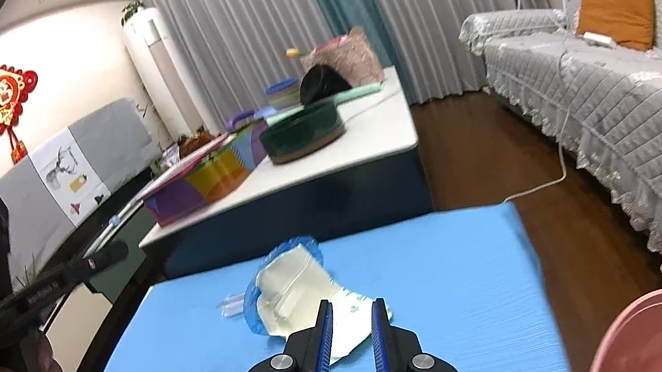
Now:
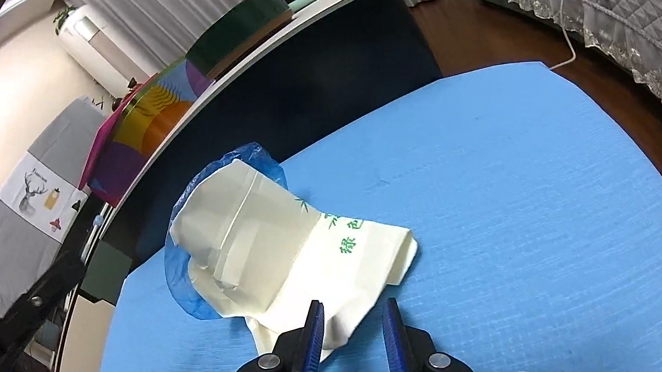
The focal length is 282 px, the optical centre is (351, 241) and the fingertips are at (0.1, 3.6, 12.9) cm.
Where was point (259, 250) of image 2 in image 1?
[303, 300]
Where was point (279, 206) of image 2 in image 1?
[318, 278]
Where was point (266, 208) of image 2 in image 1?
[312, 278]
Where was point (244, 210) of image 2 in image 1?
[300, 277]
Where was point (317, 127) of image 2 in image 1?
[343, 225]
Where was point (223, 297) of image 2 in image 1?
[274, 322]
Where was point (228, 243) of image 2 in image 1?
[287, 293]
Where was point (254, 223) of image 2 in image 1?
[303, 285]
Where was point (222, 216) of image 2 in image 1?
[288, 277]
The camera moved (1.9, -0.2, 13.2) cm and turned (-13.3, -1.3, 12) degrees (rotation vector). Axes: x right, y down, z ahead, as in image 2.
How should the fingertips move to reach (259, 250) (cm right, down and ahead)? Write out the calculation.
In image 1: (303, 300)
Lens distortion: small
Without the rotation = (303, 300) rotated by (13.3, 1.3, -12) degrees = (317, 242)
Shift in x = 317 − 259 = 58 px
Pixels from centre = 317 − 351 = -34 px
Depth = (focal length × move right − pixels from centre × move ahead) / shift = (282 × 1.9 − (-34) × 13.2) / 58 = (535.8 − (-448.8)) / 58 = 984.6 / 58 = 17.0 cm
Right of the camera ≈ -5.7 cm
Down from the camera ≈ 0.6 cm
From the fingertips = (right, down, depth) − fingertips = (-5.7, 0.6, 17.0) − (0.1, 3.6, 12.9) = (-5.8, -3.0, 4.1) cm
Between the fingers? no
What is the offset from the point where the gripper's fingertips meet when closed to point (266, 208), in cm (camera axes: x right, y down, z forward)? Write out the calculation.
In image 1: (312, 278)
Lens distortion: small
Without the rotation = (312, 278) rotated by (13.3, 1.3, -12) degrees = (320, 219)
Shift in x = 320 − 266 = 54 px
Pixels from centre = 320 − 351 = -31 px
Depth = (focal length × move right − pixels from centre × move ahead) / shift = (282 × 1.9 − (-31) × 13.2) / 54 = (535.8 − (-409.2)) / 54 = 945 / 54 = 17.5 cm
Right of the camera = (x − centre x) × depth / focal length = (266 − 351) × 17.5 / 282 = -5.3 cm
Down from the camera = (y − centre y) × depth / focal length = (208 − 241) × 17.5 / 282 = -2.0 cm
From the fingertips = (right, down, depth) − fingertips = (-5.3, -2.0, 17.5) − (0.1, 3.6, 12.9) = (-5.4, -5.6, 4.6) cm
Between the fingers? no
